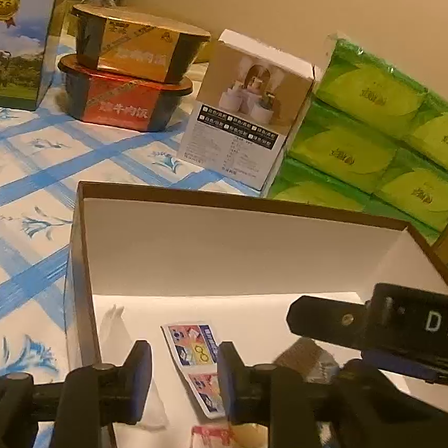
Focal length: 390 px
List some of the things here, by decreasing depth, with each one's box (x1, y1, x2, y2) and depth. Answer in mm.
- black instant noodle bowl: [59, 54, 192, 132]; 519 mm
- green tissue pack: [267, 157, 371, 212]; 485 mm
- black instant noodle bowl: [72, 4, 211, 84]; 467 mm
- white product box: [178, 30, 314, 190]; 464 mm
- green tissue pack: [289, 100, 398, 194]; 447 mm
- green tissue pack: [315, 39, 428, 139]; 400 mm

